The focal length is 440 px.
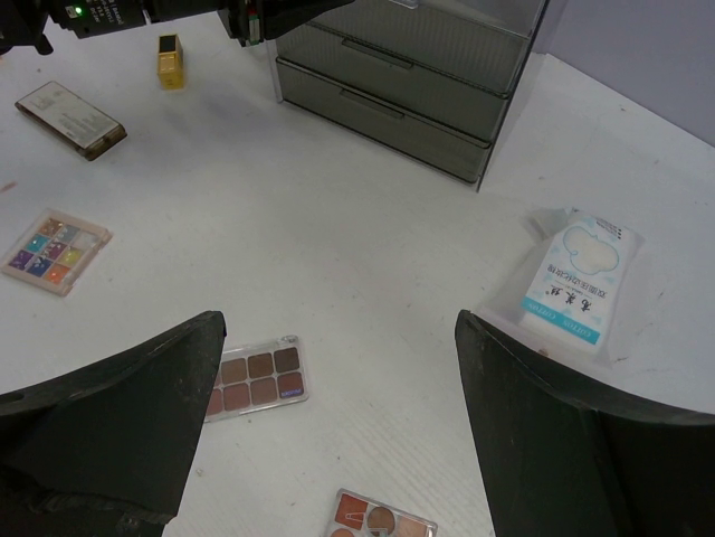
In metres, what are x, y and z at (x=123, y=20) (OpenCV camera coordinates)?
(-0.161, -0.174, 0.297)

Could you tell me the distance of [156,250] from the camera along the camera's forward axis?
404 mm

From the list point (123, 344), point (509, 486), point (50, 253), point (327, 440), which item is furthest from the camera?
point (50, 253)

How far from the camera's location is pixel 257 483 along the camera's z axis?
309 millimetres

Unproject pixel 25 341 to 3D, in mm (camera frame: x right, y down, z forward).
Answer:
(-276, 55, 359)

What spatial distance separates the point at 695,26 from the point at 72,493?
592 mm

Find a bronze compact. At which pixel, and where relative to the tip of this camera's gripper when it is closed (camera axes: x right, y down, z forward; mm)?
[73, 118], offset (-304, -187, 321)

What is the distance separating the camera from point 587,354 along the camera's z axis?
327 millimetres

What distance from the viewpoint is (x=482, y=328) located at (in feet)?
0.42

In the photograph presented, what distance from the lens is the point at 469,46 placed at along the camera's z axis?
337 millimetres

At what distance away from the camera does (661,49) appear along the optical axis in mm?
460

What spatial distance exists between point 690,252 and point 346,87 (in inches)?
14.31

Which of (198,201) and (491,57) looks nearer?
(491,57)

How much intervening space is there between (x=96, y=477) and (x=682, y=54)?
596 mm

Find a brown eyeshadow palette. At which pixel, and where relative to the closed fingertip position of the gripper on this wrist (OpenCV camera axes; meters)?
[255, 378], offset (-0.074, 0.065, 0.194)

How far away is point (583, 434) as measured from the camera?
68mm

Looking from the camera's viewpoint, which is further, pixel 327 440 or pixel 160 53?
pixel 160 53

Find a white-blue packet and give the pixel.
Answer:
(575, 279)

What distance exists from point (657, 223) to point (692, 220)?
0.04 metres

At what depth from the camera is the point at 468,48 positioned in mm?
339
